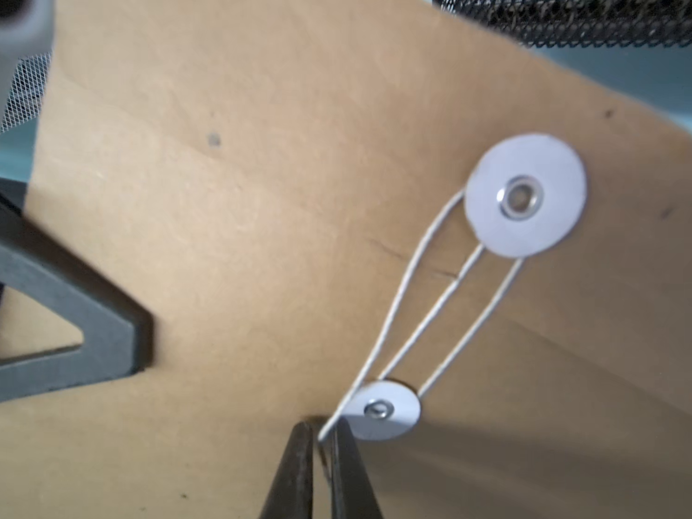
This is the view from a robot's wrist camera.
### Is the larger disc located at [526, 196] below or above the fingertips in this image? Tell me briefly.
In the image, the larger disc located at [526, 196] is above the fingertips.

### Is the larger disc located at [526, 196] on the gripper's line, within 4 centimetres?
No.

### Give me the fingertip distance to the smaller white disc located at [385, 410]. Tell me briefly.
2.4 centimetres.

